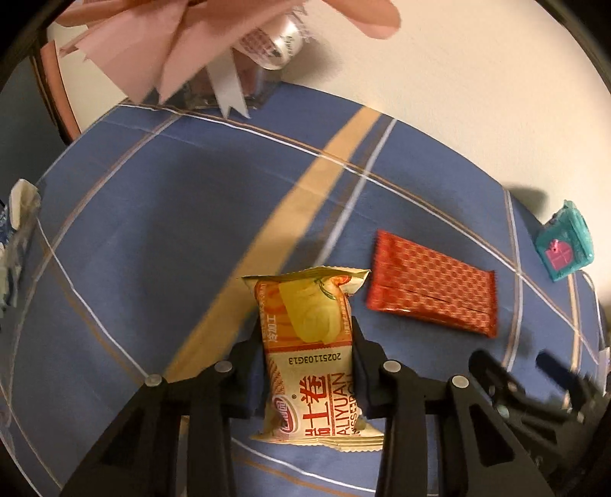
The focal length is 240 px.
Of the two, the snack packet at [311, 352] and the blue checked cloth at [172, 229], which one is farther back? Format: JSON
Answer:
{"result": "blue checked cloth"}
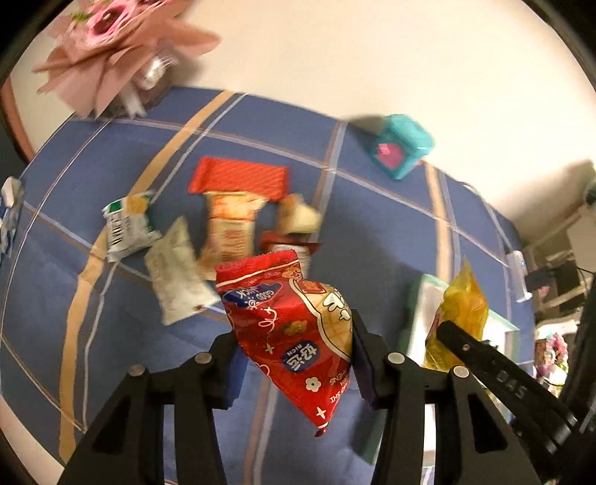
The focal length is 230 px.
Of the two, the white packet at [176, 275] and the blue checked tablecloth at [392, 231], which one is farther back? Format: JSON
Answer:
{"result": "blue checked tablecloth"}
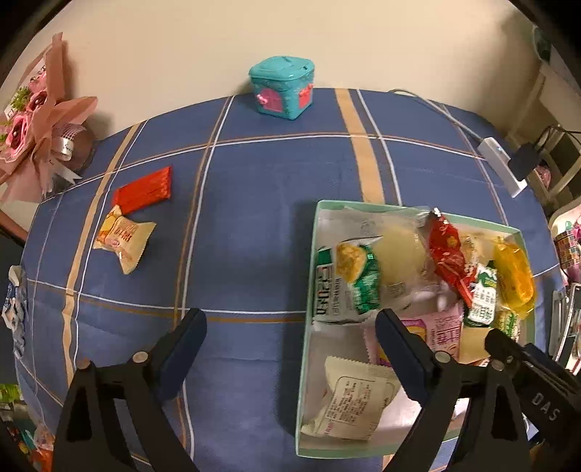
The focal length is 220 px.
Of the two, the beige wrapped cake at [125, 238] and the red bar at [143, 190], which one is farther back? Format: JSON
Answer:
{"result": "red bar"}
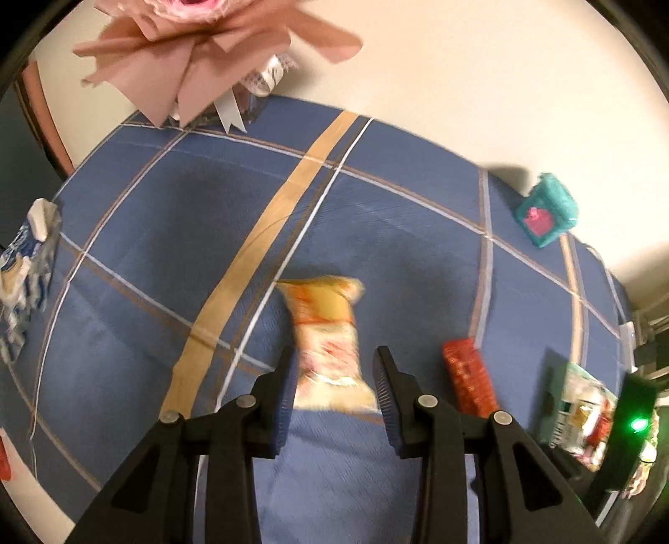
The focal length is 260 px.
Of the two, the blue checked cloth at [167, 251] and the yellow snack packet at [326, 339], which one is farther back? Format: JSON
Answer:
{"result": "blue checked cloth"}
